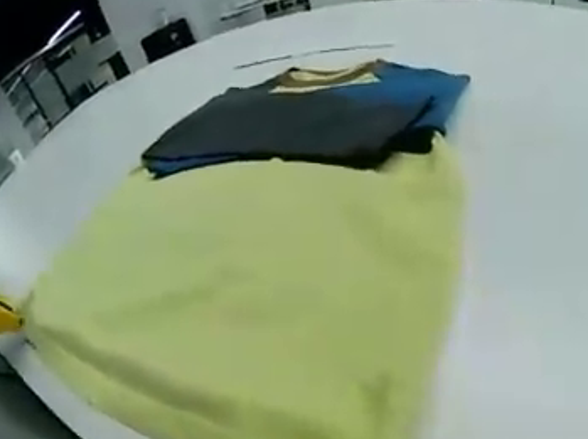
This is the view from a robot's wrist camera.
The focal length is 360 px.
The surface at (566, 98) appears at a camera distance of 25.1 centimetres.
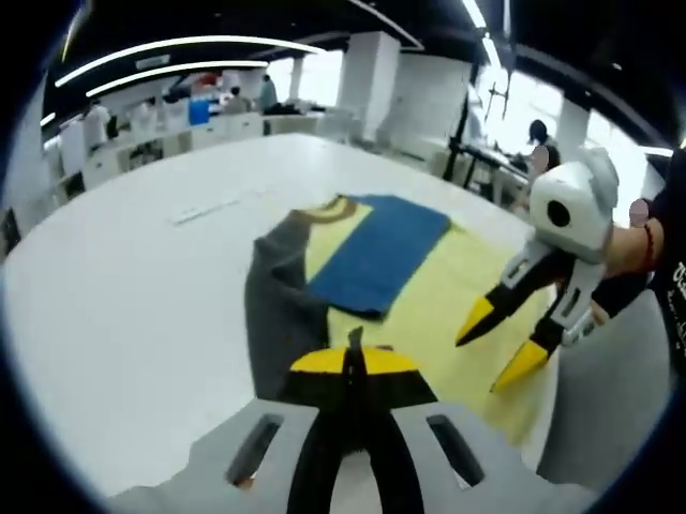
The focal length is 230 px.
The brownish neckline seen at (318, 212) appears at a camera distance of 37.3 centimetres.
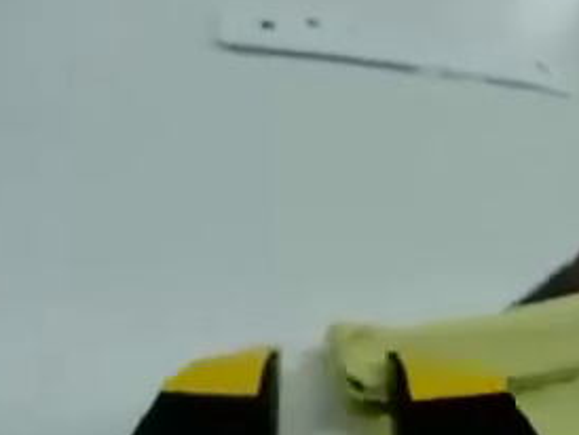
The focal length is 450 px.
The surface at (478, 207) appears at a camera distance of 19.8 centimetres.
